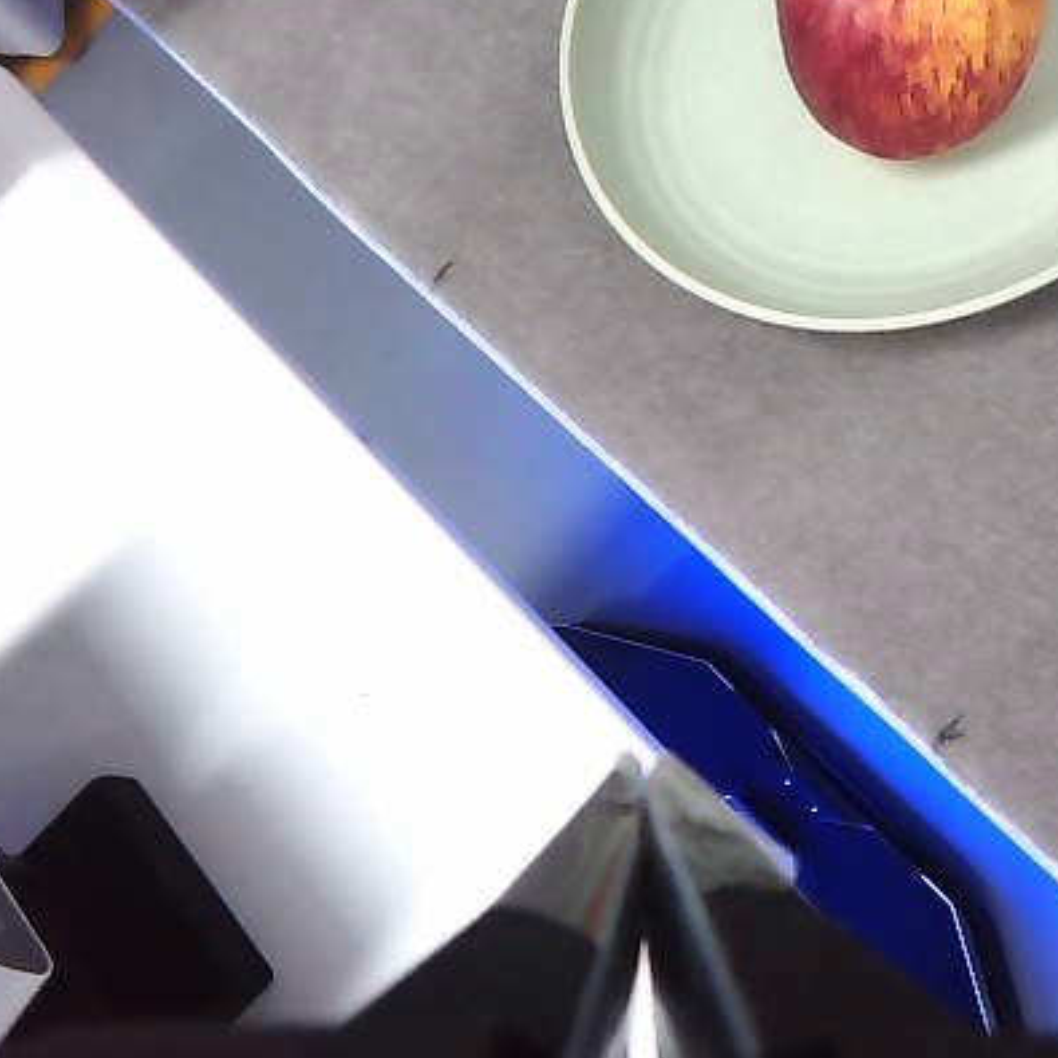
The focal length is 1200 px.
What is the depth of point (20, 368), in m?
0.437
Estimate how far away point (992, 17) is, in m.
0.295
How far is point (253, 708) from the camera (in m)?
0.376
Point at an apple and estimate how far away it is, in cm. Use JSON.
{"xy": [909, 30], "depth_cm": 29.5}
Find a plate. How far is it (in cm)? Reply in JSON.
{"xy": [705, 167], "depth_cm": 37.7}
